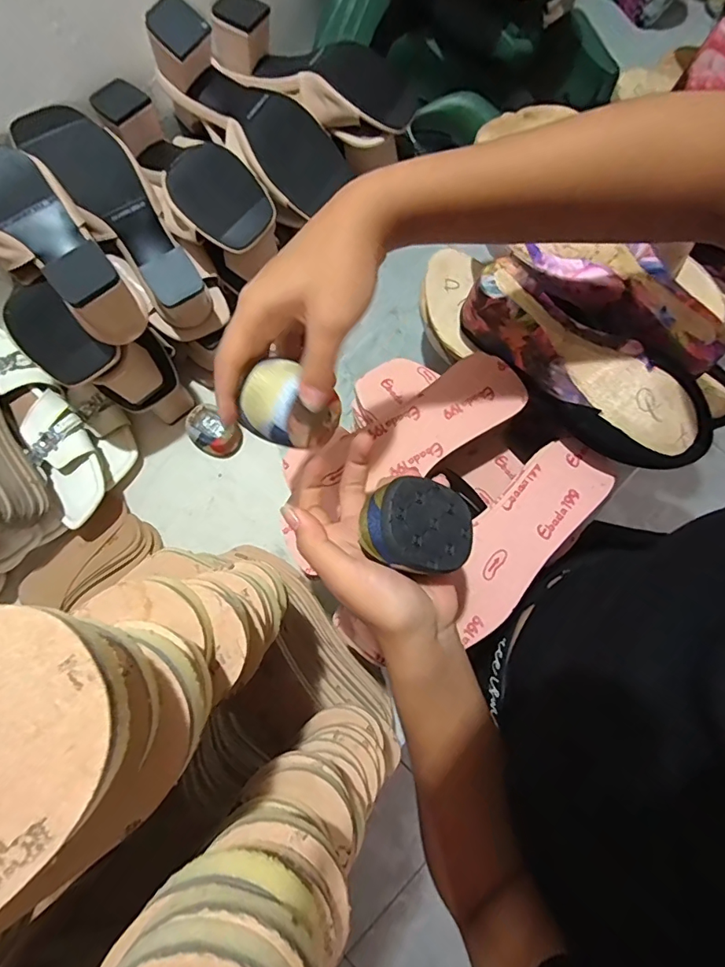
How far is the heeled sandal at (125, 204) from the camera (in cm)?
48.3
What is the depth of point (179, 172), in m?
0.463
